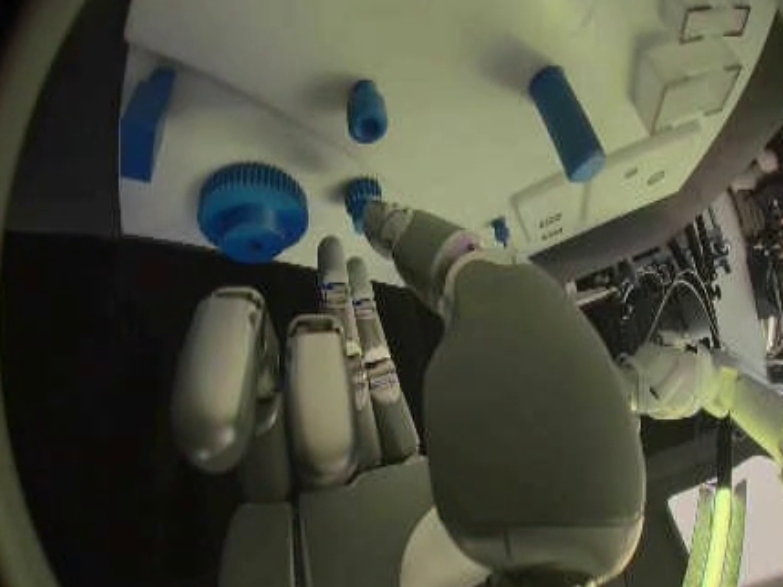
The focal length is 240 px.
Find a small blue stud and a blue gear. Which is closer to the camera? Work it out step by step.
Small blue stud: pixel (365, 108), depth ≈ 6.4 cm
Blue gear: pixel (254, 210), depth ≈ 9.7 cm
Comparison: 6.4 < 9.7
Closer to the camera: small blue stud
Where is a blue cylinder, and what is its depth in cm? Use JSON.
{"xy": [566, 121], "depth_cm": 7.2}
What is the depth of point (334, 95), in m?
0.067
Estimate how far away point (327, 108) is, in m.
0.071
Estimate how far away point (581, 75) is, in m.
0.075
